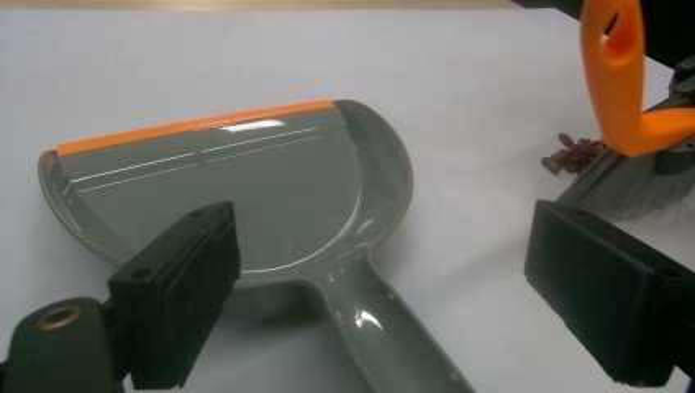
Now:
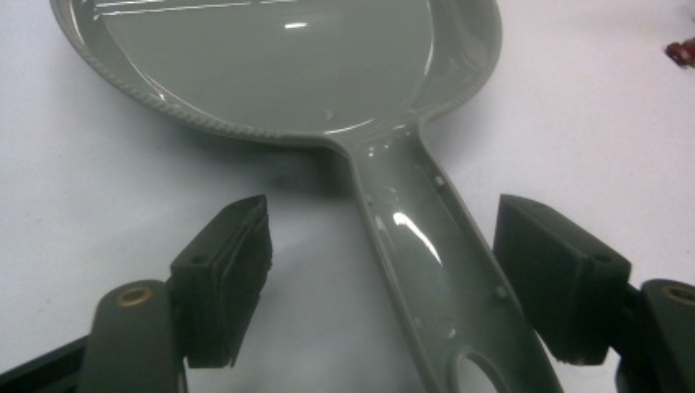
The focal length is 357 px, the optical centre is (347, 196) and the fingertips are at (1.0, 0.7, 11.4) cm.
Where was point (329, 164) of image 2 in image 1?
[297, 293]
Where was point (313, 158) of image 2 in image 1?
[283, 290]
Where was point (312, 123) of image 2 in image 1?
[278, 259]
